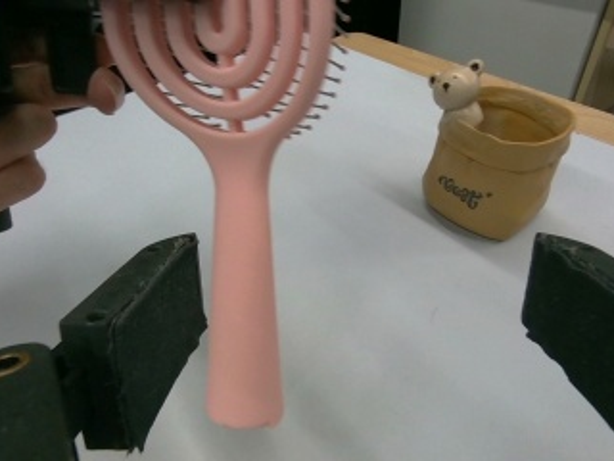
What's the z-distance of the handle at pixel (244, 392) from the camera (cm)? 14.6 centimeters
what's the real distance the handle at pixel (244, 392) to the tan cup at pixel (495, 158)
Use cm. 18.6 centimeters
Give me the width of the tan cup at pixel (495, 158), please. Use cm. 7.2 centimeters
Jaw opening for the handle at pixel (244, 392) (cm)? 2.0 centimeters
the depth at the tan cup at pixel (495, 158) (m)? 0.240 meters
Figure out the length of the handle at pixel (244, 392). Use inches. 3.7 inches
